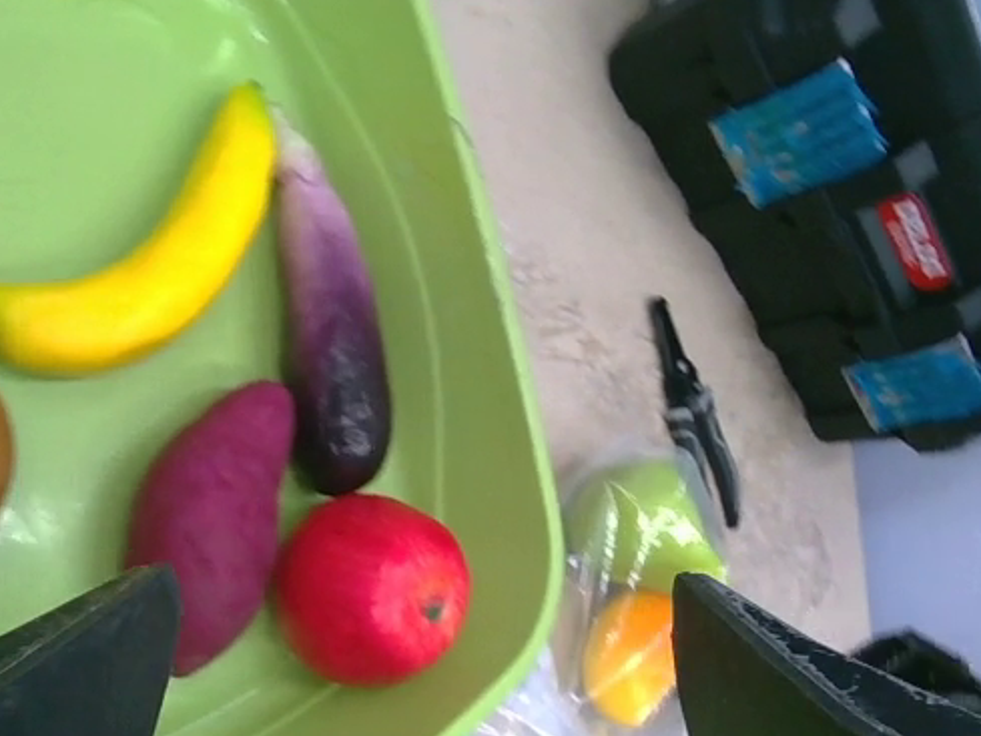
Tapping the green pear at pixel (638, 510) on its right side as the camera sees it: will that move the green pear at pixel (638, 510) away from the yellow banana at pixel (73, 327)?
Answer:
No
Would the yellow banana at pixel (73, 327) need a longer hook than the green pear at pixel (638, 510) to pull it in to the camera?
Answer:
No
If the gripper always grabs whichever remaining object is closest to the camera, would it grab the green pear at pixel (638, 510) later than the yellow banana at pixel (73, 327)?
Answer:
Yes
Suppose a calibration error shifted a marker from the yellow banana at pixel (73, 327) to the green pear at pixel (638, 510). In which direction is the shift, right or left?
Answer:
Right
